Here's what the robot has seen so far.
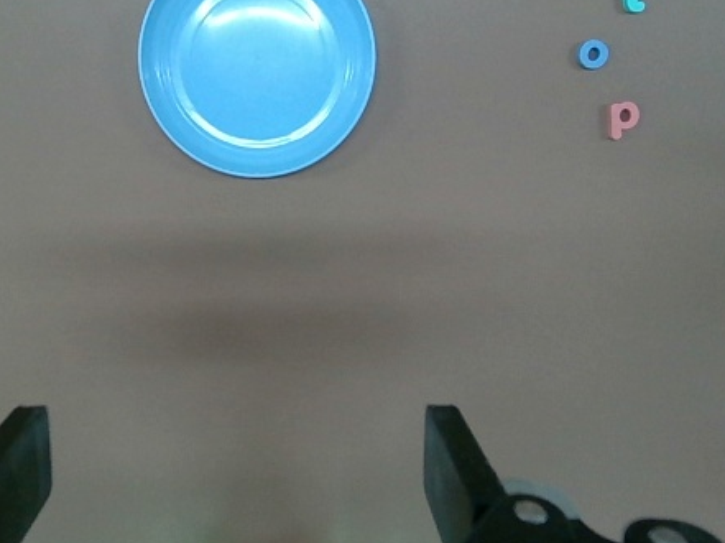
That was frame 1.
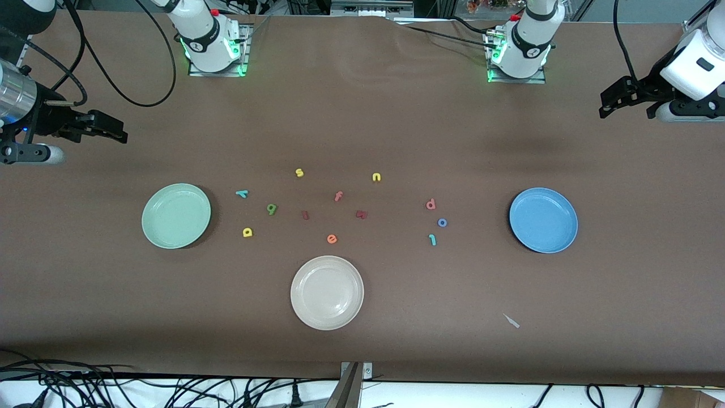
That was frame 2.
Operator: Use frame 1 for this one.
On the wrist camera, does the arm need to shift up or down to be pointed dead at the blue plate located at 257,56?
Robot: up
